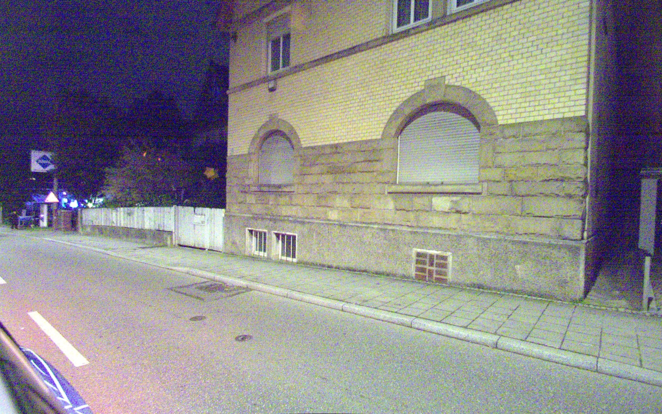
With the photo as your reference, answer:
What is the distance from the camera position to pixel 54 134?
27883 millimetres

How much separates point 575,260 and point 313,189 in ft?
17.5

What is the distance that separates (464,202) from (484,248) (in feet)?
2.70

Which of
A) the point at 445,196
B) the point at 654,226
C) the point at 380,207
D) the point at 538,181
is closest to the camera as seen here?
the point at 538,181

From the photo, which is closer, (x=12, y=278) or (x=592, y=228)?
(x=592, y=228)

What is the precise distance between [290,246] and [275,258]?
0.54 m

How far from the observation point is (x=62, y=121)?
93.7 ft

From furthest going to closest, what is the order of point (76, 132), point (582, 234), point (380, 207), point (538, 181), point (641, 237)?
point (76, 132) > point (641, 237) > point (380, 207) > point (538, 181) > point (582, 234)

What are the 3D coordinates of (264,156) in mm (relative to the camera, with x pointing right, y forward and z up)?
(-1808, 10086, 1393)

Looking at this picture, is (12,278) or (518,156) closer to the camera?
(518,156)

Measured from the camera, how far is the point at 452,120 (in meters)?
6.42

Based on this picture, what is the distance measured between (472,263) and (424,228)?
103 centimetres

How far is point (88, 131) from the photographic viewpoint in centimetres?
2727

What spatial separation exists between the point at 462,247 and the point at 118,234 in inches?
663

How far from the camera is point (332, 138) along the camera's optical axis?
8070 millimetres

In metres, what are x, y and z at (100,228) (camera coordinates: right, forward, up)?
(-12.31, 18.83, -1.23)

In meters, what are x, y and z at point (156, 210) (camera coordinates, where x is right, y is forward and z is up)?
(-7.07, 14.32, -0.19)

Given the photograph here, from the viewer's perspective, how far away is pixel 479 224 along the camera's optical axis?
5876 mm

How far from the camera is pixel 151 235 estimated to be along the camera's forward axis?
47.6ft

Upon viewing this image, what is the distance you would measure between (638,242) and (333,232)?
9486 mm

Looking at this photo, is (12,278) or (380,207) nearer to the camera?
(380,207)

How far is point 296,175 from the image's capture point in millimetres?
8849

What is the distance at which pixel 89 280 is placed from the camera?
7513 millimetres
